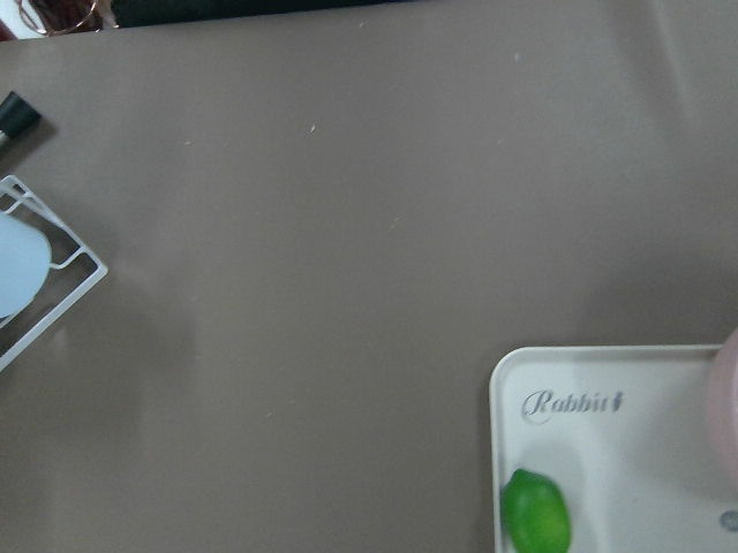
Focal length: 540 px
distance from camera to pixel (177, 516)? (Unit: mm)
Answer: About 430mm.
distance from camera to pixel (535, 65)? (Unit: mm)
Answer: About 542mm.
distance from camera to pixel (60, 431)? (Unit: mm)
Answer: About 445mm.
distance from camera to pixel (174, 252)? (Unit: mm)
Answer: About 485mm.
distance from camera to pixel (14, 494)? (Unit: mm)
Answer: About 432mm.
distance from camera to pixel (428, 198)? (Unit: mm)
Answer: About 504mm.
